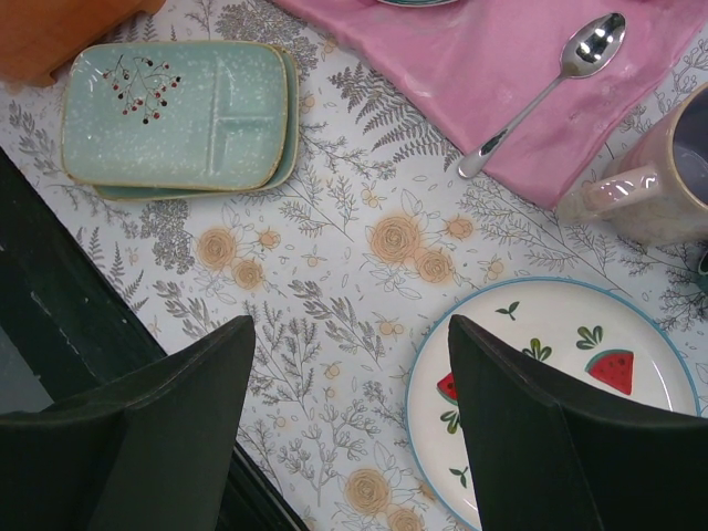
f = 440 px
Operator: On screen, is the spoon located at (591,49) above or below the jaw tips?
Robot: Above.
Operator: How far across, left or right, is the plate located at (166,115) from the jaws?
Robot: Left by 17.7 centimetres.
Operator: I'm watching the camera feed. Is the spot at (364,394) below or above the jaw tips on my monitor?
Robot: Below.
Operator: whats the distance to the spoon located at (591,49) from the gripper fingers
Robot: 32.7 centimetres.
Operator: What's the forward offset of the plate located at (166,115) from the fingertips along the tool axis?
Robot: 29.0 centimetres.
